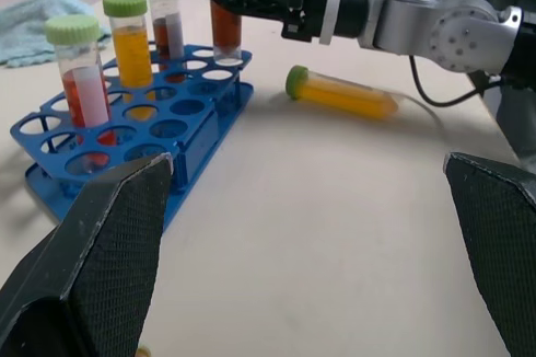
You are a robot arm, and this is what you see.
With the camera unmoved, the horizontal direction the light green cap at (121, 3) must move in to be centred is right.
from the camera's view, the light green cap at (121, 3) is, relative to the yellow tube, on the left.
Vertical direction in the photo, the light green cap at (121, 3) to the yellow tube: down.
